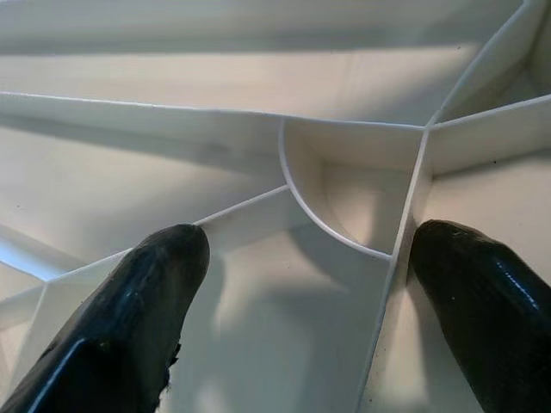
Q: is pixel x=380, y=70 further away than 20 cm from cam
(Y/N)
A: N
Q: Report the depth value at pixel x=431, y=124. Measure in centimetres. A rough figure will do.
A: The camera is 9 cm from pixel x=431, y=124.
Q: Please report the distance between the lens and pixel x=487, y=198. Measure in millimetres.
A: Somewhere near 101 mm.
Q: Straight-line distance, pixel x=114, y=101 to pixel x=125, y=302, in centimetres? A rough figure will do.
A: The distance is about 13 cm.
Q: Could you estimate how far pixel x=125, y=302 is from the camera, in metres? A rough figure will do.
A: Depth: 0.06 m.
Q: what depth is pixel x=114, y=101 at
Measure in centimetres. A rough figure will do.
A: Depth: 16 cm.
